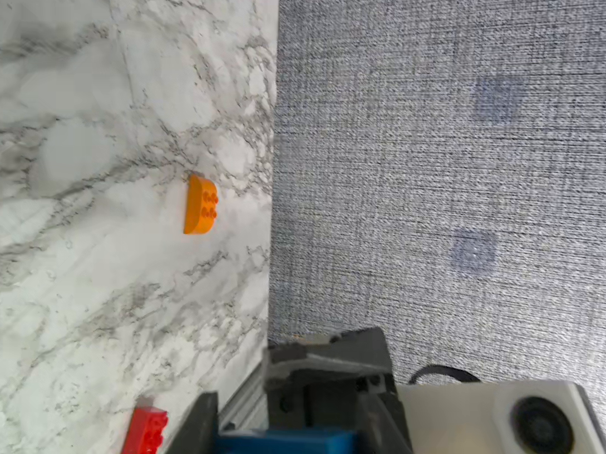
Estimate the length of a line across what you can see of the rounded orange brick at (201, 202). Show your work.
Real size ≈ 6.0 cm
Edges: (199, 234), (204, 178)
Size in pixels = √((204 − 199)² + (234 − 178)²) = 56 px
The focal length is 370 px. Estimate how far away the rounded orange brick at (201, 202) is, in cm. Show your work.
Depth = focal length × real size ÷ size in pixels = 370 × 6.0 ÷ 56 = 39.6 cm
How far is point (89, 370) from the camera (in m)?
0.302
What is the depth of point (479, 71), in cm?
56.5
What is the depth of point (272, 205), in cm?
70.0
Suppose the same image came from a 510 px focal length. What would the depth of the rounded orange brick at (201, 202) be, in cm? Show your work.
Depth = focal length × real size ÷ size in pixels = 510 × 6.0 ÷ 56 = 54.6 cm
